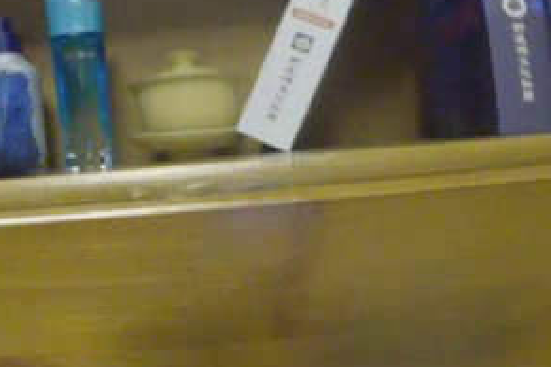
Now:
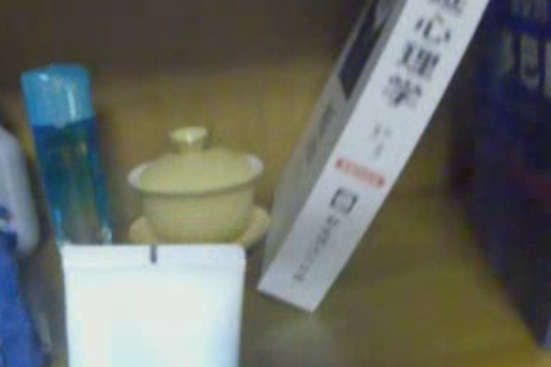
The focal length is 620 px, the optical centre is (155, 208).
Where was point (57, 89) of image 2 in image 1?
[74, 6]
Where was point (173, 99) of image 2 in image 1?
[171, 50]
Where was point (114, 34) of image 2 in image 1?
out of view
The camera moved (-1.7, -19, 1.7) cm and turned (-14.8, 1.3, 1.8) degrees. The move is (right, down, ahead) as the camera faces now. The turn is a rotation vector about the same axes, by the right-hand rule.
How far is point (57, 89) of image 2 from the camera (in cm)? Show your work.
Match in image 1: (74, 6)
Lens distortion: too large to triangulate
Depth: about 35.5 cm
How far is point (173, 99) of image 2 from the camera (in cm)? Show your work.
Match in image 1: (171, 50)
Lens distortion: too large to triangulate
Depth: about 44.1 cm
